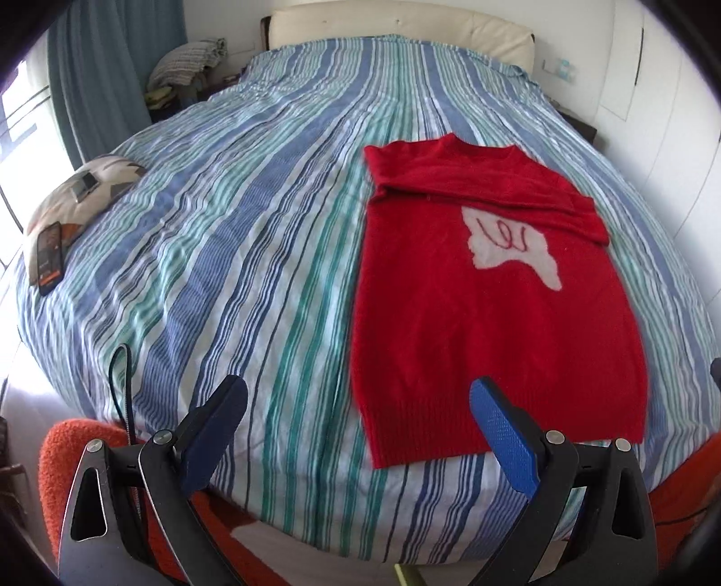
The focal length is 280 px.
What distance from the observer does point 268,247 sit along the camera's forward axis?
284mm

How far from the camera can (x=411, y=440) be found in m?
0.175

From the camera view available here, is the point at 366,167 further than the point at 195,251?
Yes

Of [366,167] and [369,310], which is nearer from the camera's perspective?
[369,310]

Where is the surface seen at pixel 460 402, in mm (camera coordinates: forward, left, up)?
(185, -77, -76)

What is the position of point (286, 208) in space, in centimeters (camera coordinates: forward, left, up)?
(32.8, 8.8, 11.4)

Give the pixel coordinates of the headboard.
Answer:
(400, 22)

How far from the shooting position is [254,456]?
179mm

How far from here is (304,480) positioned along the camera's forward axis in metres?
0.175

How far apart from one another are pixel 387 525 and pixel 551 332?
0.215m

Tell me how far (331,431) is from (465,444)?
0.098 metres

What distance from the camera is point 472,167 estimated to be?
379mm

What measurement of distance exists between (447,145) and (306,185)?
0.826ft

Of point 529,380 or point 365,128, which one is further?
point 365,128

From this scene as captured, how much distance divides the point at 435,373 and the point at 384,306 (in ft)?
0.235

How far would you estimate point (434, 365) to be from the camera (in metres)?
0.202

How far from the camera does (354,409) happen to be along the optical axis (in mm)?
192

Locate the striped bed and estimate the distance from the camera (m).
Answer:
[252,234], 0.297 m

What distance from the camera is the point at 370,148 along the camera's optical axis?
0.389 metres
